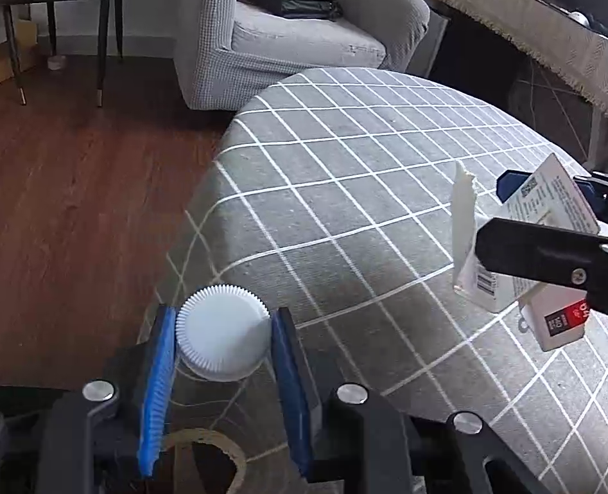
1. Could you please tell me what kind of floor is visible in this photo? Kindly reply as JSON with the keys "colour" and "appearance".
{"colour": "reddish brown", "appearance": "wood-look"}
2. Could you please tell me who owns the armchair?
Sorry, the photo can't show that.
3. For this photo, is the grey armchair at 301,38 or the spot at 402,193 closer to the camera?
spot at 402,193
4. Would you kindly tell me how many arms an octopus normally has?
Eight arms.
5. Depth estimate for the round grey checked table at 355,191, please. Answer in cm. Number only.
23.9
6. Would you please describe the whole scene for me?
A gripper with blue-lined fingers holds a round white object with a ridged edge, beside a surface covered in grey cloth with a white grid pattern. On the right, another dark gripper is near a torn-looking white box with printed labels. A light grey armchair stands on the brown floor in the background.
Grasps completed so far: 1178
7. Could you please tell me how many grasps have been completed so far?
So far, 1178 grasps have been completed.
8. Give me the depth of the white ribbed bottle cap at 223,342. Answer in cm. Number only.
11.6
